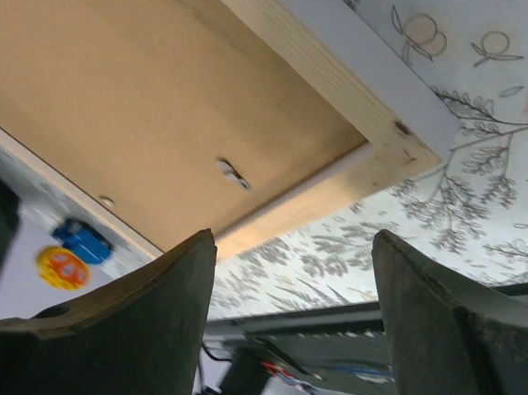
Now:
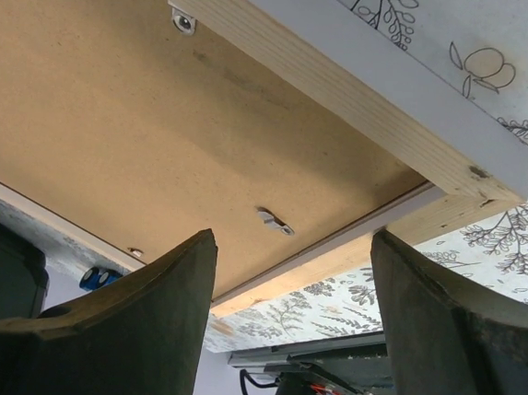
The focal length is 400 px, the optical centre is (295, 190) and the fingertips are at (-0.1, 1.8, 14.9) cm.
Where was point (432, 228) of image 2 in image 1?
[366, 186]
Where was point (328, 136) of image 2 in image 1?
[281, 86]
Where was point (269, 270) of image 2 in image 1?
[227, 229]
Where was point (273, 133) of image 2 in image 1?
[234, 78]
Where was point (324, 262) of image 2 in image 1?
[274, 219]
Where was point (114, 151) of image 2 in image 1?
[92, 86]
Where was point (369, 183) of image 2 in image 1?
[316, 139]
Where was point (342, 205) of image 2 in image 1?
[292, 161]
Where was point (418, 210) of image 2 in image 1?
[355, 167]
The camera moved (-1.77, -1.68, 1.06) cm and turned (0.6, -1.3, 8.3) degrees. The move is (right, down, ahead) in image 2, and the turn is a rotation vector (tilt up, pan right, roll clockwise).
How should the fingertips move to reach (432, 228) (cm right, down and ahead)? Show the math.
Same point in image 1: (366, 186)
Lens distortion: small
Corrected for the turn = (366, 186) rotated by (-0.6, 1.3, -8.3) degrees = (374, 179)
Shift in x = 374 - 432 = -58 px
Pixels from centre = 374 - 295 = 79 px
Depth = (focal length * move right - pixels from centre * move ahead) / shift = (400 * (-1.77) - 79 * 1.06) / (-58) = (-708 - 83.74) / (-58) = -791.74 / (-58) = 13.7 cm
Right of the camera = (x - centre x) * depth / focal length = (432 - 295) * 13.7 / 400 = 4.7 cm
Down from the camera = (y - centre y) * depth / focal length = (228 - 190) * 13.7 / 400 = 1.3 cm
From the fingertips = (right, down, depth) - fingertips = (4.7, 1.3, 13.7) - (-0.1, 1.8, 14.9) = (4.8, -0.5, -1.2) cm
If I closed now, would that point be between the fingertips? maybe
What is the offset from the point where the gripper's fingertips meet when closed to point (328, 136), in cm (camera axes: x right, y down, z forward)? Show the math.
Same point in image 1: (281, 86)
Lens distortion: small
Corrected for the turn = (281, 86) rotated by (-0.6, 1.3, -8.3) degrees = (276, 93)
Shift in x = 276 - 328 = -52 px
Pixels from centre = 276 - 295 = -19 px
Depth = (focal length * move right - pixels from centre * move ahead) / shift = (400 * (-1.77) - (-19) * 1.06) / (-52) = (-708 - (-20.14)) / (-52) = -687.86 / (-52) = 13.2 cm
Right of the camera = (x - centre x) * depth / focal length = (328 - 295) * 13.2 / 400 = 1.1 cm
Down from the camera = (y - centre y) * depth / focal length = (136 - 190) * 13.2 / 400 = -1.8 cm
From the fingertips = (right, down, depth) - fingertips = (1.1, -1.8, 13.2) - (-0.1, 1.8, 14.9) = (1.2, -3.6, -1.7) cm
If I closed now, would that point be between the fingertips? no
